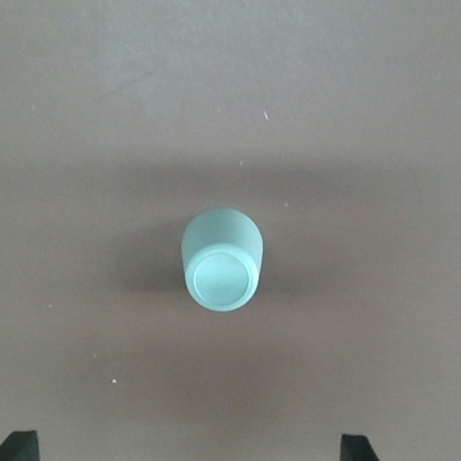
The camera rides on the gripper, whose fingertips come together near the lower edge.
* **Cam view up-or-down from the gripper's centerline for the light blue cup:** up
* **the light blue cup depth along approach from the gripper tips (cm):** 24.2
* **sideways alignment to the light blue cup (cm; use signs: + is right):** 0.7
